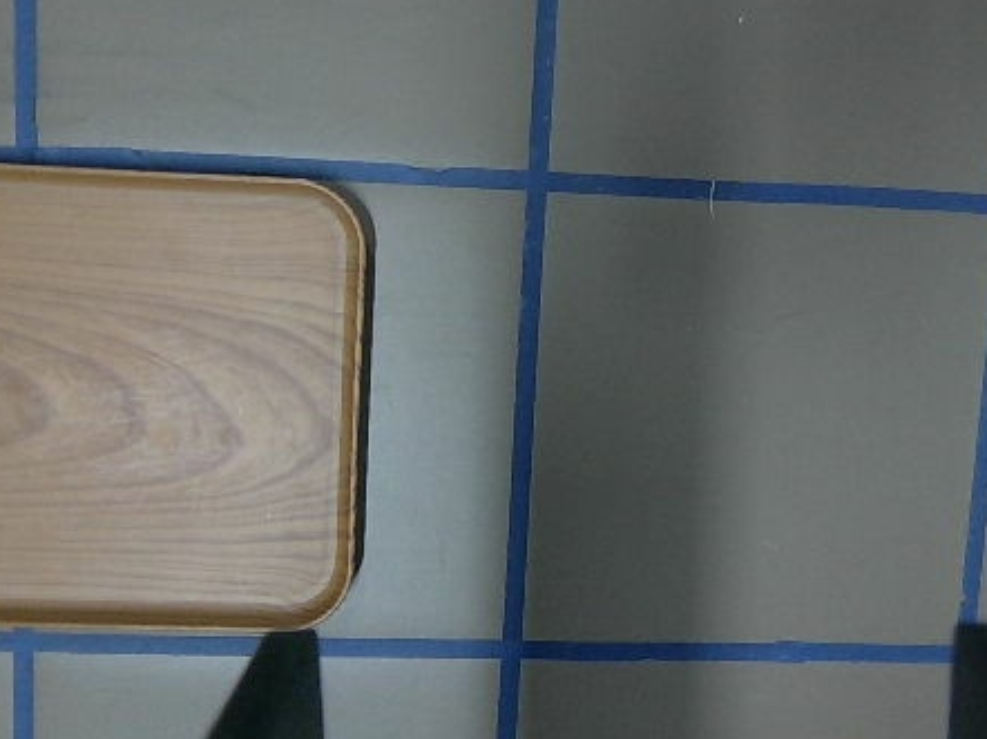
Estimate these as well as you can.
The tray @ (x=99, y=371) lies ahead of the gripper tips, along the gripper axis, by 341 millimeters.
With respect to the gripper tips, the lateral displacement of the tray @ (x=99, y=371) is 231 millimeters to the left.
